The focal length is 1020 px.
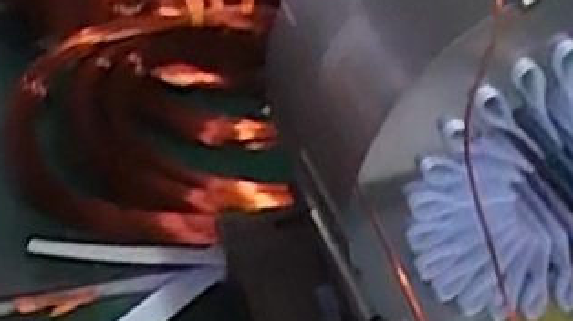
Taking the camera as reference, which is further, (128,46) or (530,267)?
(128,46)

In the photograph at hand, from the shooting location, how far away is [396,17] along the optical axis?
0.38 meters

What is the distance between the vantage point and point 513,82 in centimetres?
33.0

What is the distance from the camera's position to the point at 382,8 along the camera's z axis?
1.205 feet

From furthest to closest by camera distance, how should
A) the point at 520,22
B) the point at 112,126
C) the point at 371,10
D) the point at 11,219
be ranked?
the point at 112,126 → the point at 11,219 → the point at 371,10 → the point at 520,22

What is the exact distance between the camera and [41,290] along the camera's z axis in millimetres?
452

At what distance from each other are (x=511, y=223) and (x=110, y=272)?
7.60 inches

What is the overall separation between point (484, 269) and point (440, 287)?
0.02 meters

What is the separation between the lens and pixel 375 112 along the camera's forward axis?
41.9 centimetres

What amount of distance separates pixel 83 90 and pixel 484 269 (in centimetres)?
28.9

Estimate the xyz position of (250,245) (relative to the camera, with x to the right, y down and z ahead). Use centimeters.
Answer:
(-1.7, 3.9, 47.6)

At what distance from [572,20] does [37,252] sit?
10.24 inches

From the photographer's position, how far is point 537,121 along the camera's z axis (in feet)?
1.12

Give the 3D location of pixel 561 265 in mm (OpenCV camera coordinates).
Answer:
(101, 39, 386)

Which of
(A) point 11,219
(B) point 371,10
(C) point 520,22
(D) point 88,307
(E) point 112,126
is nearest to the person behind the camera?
(C) point 520,22

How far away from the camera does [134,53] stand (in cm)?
57.2

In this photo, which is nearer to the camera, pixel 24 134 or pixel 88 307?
pixel 88 307

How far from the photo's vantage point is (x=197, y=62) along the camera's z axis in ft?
2.05

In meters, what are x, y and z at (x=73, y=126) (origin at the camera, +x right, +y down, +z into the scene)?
(-0.122, -0.019, 0.581)

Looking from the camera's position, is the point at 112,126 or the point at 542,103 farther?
the point at 112,126

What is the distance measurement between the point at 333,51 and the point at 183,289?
15.5 cm

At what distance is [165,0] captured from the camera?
2.165 feet

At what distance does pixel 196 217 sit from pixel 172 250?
0.03 metres
